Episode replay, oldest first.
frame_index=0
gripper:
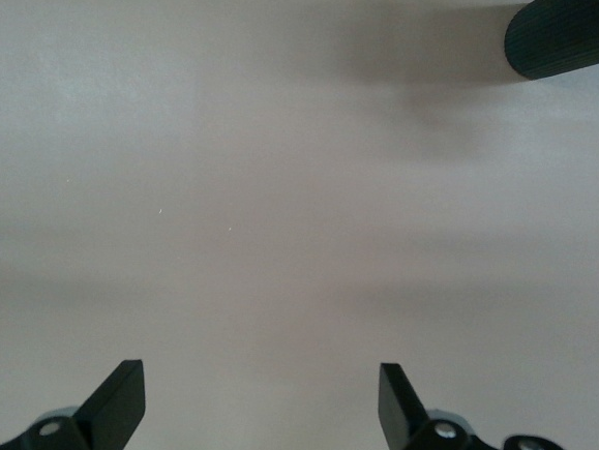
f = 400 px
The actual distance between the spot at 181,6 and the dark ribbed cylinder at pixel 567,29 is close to 44 centimetres.
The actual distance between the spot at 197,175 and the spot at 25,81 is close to 25 centimetres.
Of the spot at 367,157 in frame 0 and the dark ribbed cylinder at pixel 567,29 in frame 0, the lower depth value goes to the dark ribbed cylinder at pixel 567,29 in frame 0.
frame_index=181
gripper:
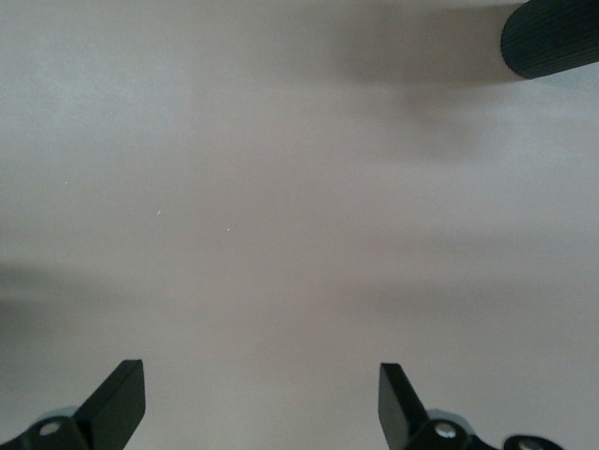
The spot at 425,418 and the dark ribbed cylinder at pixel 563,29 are 45 centimetres apart.
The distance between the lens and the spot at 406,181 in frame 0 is 56 centimetres.
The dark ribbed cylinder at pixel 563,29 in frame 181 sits 40 centimetres from the camera.
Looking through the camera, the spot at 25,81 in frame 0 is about 51 centimetres away.
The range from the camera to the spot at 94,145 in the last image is 53 centimetres.
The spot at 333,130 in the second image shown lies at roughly 54 centimetres from the camera.
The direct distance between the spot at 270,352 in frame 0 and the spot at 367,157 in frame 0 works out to 32 centimetres.
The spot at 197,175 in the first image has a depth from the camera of 55 centimetres.
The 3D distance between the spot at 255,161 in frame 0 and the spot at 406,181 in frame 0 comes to 21 centimetres.
